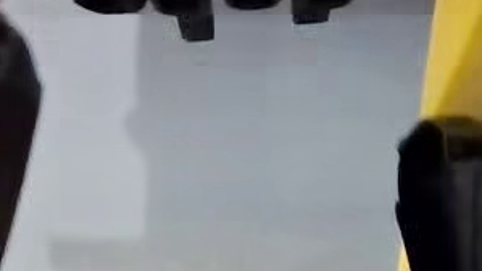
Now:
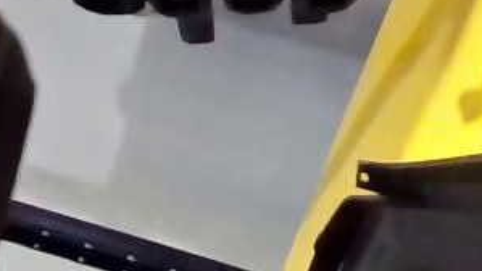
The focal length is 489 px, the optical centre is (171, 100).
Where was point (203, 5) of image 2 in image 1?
on the gripper
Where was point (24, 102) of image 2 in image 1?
on the gripper
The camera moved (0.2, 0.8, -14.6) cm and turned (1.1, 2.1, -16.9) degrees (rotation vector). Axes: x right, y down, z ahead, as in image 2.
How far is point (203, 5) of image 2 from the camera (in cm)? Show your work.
Same point in image 1: it moves with the camera, so can't triangulate
Depth ~ 10.4 cm
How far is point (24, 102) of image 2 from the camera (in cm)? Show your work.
Same point in image 1: it moves with the camera, so can't triangulate
Depth ~ 7.0 cm
